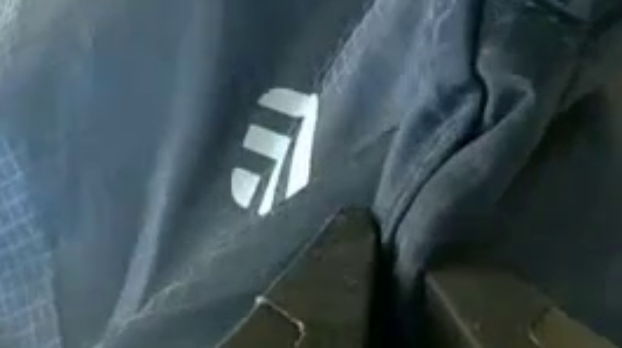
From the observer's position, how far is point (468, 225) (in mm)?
93

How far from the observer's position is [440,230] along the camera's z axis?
0.298ft

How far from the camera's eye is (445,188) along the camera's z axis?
3.65 inches

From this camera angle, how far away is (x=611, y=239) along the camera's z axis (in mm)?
119

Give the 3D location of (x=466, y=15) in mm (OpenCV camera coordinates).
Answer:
(21, -22, 102)

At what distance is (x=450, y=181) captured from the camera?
3.67 inches

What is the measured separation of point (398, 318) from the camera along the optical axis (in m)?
0.090

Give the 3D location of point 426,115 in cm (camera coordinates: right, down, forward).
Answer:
(1.6, -0.8, 10.3)

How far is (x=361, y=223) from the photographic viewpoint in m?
0.098

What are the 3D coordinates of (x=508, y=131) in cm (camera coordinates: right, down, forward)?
(2.5, -0.5, 9.5)

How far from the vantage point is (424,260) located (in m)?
0.087

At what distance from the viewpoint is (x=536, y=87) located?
0.098 metres
